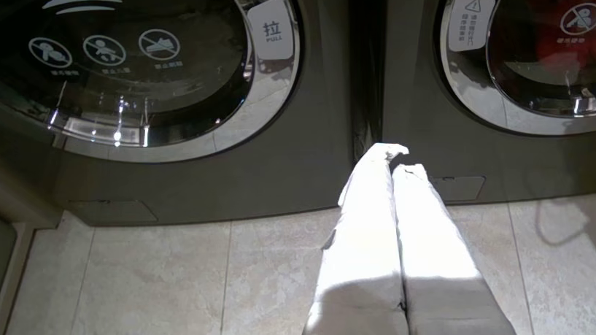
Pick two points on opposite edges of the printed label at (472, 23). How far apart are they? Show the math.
True span: about 5.7 cm
Edges: (449, 17), (488, 27)
Span in the image = sqrt((488 - 449)^2 + (27 - 17)^2) = 40 px
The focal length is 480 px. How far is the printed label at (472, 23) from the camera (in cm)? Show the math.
Depth = focal length * true span / span in the image = 480 * 5.7 / 40 = 68.4 cm
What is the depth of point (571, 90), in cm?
80.9
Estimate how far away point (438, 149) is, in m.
0.949
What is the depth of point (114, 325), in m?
1.074
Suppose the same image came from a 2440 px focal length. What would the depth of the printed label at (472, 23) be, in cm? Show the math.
Depth = focal length * true span / span in the image = 2440 * 5.7 / 40 = 347.7 cm
